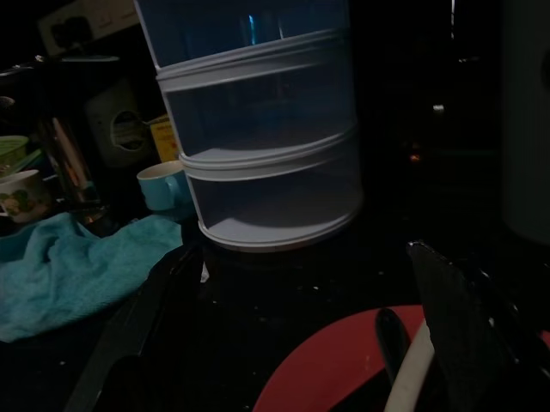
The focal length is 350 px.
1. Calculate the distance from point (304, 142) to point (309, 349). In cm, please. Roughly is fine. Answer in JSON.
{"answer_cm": 21}
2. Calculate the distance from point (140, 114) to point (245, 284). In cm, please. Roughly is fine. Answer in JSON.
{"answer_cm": 37}
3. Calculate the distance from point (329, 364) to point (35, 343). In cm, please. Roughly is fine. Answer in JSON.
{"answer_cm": 29}
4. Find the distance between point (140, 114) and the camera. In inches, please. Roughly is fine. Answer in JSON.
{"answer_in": 23}
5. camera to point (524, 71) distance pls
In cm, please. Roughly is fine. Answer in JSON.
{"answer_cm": 29}
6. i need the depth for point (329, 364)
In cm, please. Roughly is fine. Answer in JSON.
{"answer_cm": 22}
